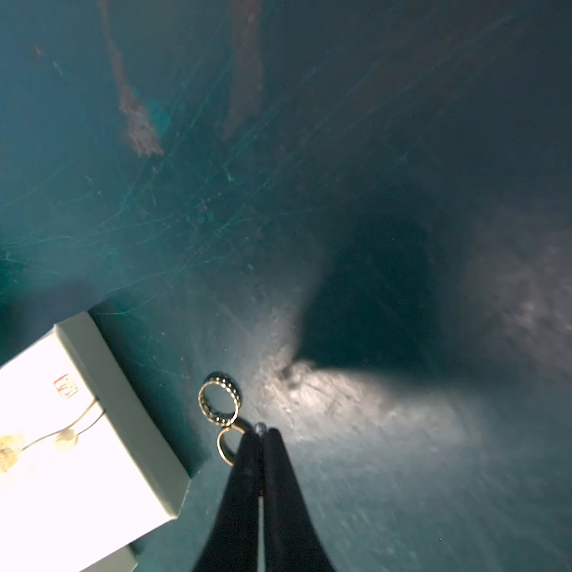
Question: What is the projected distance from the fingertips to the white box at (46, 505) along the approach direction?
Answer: About 0.6 inches.

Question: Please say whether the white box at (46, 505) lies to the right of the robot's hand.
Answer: No.

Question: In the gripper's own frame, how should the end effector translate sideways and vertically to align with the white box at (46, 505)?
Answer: 3.4 inches left; 2.0 inches down.

